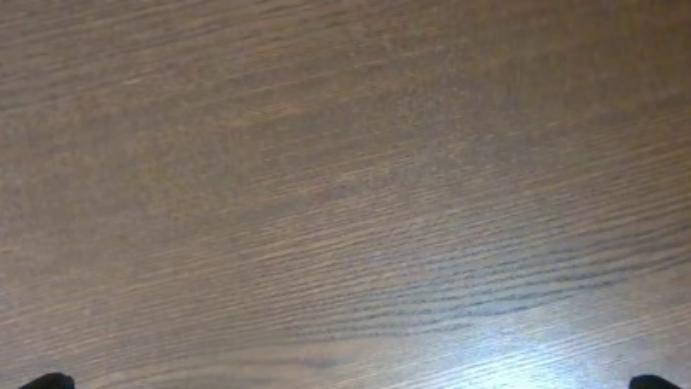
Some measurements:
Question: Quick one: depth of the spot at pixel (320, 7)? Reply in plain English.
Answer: 285 millimeters from the camera.

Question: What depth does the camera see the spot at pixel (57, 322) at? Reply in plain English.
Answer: The camera is 288 millimeters from the spot at pixel (57, 322).

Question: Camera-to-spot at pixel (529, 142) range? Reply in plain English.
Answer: 298 millimeters.

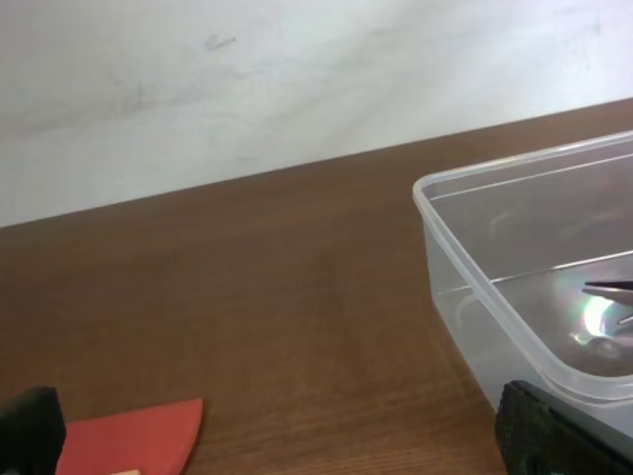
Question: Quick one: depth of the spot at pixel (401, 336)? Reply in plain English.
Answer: 332 millimeters from the camera.

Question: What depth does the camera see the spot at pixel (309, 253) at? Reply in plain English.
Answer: The camera is 438 millimeters from the spot at pixel (309, 253).

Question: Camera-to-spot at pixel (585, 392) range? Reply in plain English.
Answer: 180 millimeters.

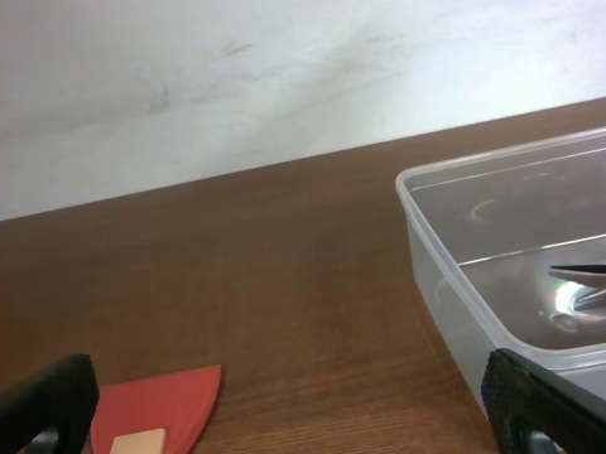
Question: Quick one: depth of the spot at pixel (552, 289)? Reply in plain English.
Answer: 320 millimeters from the camera.

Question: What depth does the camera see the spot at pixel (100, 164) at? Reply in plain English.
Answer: The camera is 595 millimeters from the spot at pixel (100, 164).

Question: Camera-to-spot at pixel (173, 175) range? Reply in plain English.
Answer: 614 millimeters.

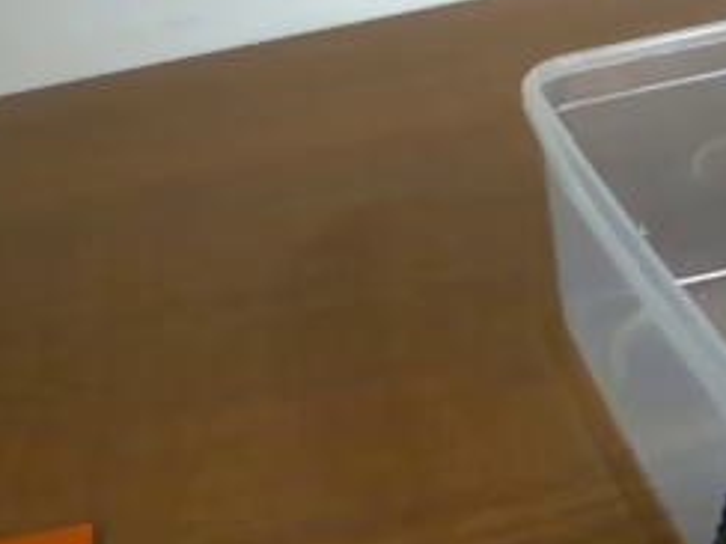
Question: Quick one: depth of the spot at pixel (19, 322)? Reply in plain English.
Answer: 403 millimeters from the camera.

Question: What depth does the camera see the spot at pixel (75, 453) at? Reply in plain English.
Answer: The camera is 340 millimeters from the spot at pixel (75, 453).

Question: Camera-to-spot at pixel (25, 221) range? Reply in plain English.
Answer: 470 millimeters.

